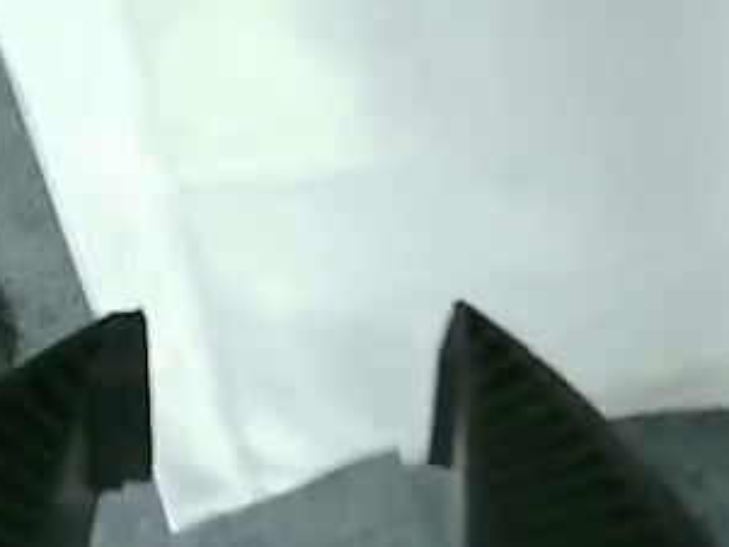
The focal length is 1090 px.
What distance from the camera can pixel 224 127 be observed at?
20.8 centimetres

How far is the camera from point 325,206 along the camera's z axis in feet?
0.713

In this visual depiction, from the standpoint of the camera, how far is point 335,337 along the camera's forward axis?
0.229 metres

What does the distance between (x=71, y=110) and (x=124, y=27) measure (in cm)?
1.9

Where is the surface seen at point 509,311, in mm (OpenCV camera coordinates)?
(29, 7, 231)

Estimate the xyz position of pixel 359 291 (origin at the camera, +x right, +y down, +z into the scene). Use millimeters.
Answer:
(-1, 4, 225)

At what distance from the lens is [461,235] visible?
8.77 inches

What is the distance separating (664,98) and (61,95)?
11.5 cm

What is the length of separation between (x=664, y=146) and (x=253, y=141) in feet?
0.261

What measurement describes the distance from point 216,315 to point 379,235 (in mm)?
37

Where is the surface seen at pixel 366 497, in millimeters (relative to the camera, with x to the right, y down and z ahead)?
(0, 48, 245)

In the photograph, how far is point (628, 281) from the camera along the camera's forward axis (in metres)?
0.231

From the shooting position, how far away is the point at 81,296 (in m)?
0.219

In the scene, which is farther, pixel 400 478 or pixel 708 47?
pixel 400 478

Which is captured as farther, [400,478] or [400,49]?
[400,478]

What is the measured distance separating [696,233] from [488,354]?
12.1 centimetres

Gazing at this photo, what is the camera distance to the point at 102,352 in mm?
119

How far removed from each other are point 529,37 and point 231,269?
0.073 meters

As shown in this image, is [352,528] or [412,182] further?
[352,528]

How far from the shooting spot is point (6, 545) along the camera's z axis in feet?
0.301

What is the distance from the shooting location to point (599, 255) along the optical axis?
8.96 inches
